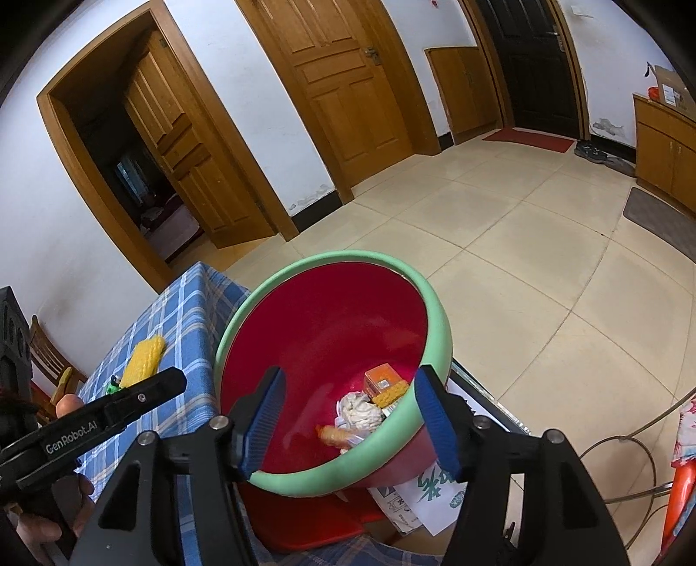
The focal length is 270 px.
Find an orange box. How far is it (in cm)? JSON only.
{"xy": [380, 378], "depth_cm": 38.4}
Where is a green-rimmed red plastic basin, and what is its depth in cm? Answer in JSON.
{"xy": [337, 315], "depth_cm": 34.7}
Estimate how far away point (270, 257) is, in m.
1.624
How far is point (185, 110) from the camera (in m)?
1.139
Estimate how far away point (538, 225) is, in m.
0.906
